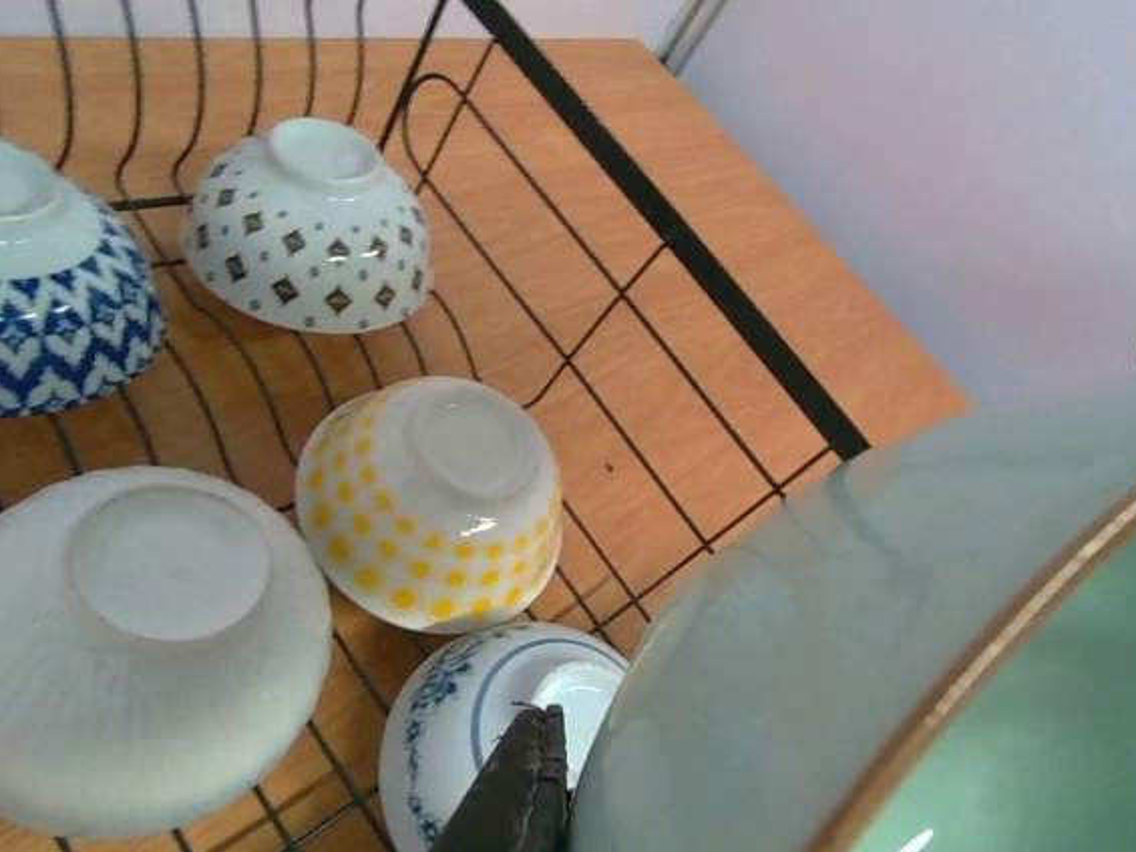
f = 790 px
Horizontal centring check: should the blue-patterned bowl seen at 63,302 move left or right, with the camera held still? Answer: right
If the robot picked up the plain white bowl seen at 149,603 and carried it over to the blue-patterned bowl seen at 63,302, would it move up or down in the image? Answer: up
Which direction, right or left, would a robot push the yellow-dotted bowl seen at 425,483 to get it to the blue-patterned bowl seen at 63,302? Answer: left
